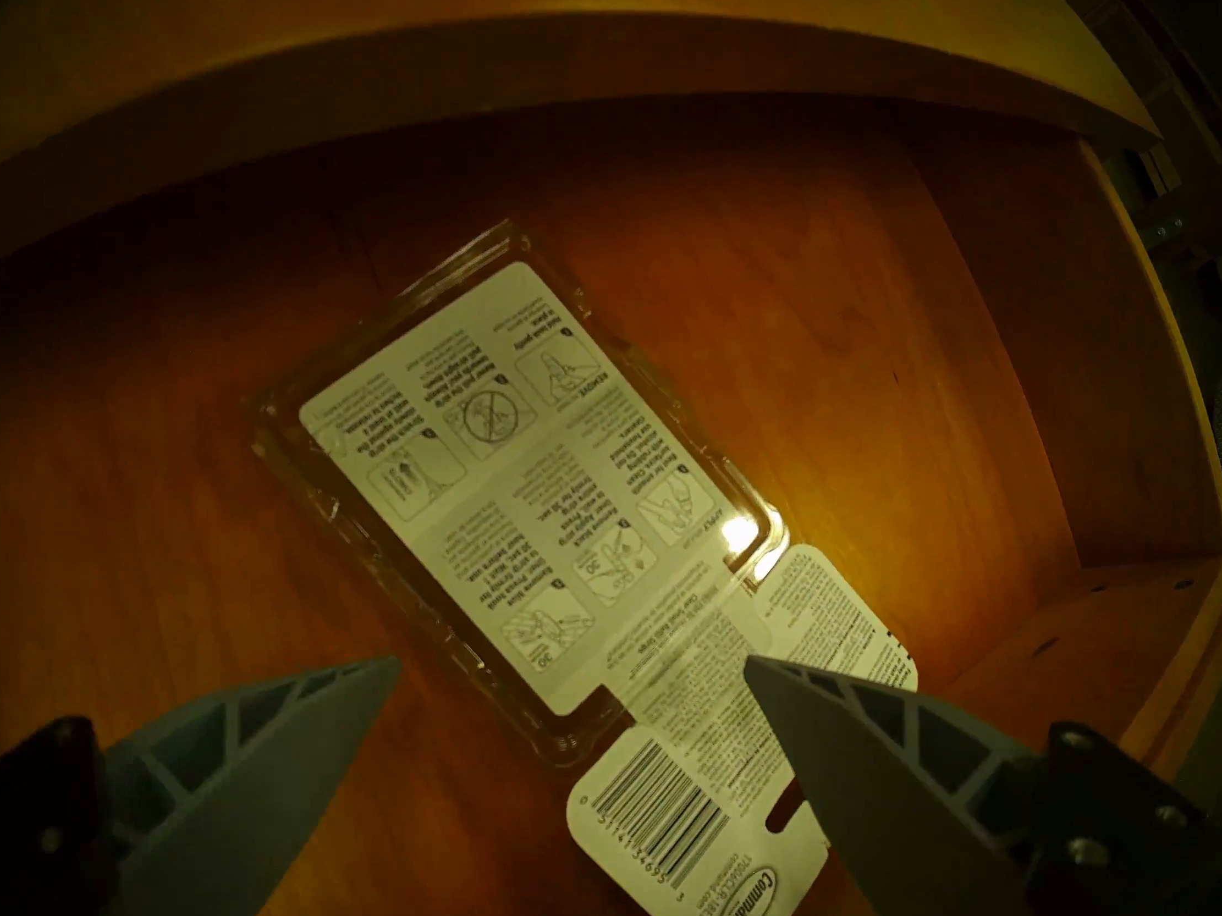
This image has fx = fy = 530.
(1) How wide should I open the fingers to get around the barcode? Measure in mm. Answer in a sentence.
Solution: That'd be about 27mm.
